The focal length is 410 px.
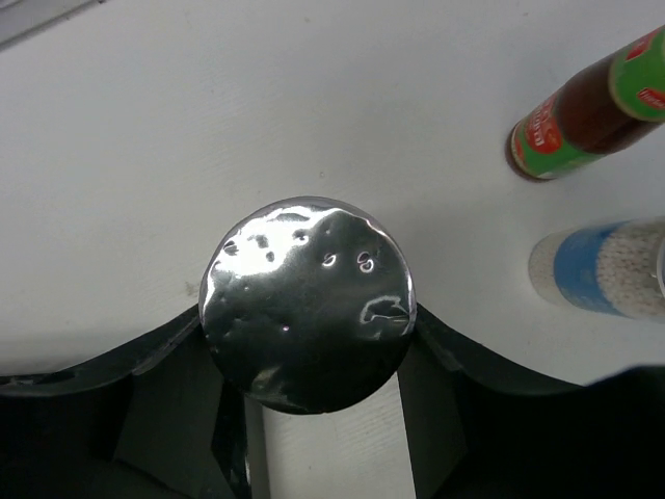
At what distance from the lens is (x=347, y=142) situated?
13.26 inches

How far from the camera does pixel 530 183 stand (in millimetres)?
329

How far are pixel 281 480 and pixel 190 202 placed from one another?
0.793ft

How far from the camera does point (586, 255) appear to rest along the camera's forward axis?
247 millimetres

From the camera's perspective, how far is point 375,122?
336 millimetres

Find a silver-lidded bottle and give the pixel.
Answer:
[307, 296]

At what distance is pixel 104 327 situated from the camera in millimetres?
340

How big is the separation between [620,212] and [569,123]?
0.135 meters

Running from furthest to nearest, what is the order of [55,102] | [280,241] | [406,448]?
1. [55,102]
2. [406,448]
3. [280,241]

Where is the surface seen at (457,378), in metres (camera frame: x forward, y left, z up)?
(0.075, -0.024, -0.023)

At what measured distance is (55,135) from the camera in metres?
0.348

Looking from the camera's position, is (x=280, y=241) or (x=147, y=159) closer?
(x=280, y=241)

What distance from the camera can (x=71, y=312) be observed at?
1.121 feet

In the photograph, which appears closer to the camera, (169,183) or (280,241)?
(280,241)

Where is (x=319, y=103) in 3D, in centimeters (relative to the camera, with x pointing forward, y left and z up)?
(33.9, 0.7, 12.8)

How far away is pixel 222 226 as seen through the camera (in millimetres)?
339

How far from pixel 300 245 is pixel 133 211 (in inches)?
11.28

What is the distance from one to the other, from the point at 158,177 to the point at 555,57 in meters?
0.346
